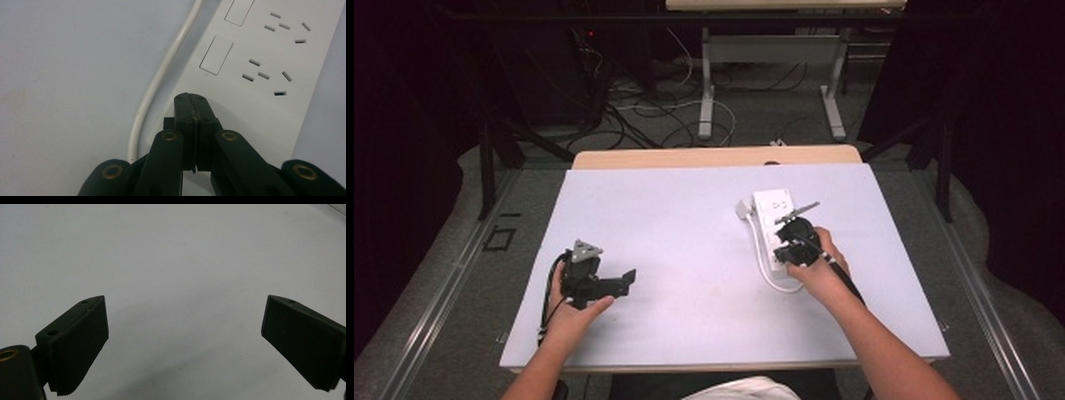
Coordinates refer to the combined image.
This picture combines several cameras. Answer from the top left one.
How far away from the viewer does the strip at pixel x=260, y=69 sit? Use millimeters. 121 millimeters
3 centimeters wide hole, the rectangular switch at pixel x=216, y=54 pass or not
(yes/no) yes
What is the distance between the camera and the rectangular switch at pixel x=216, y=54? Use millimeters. 125 millimeters
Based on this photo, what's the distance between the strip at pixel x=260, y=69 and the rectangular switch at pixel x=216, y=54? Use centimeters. 3.2 centimeters
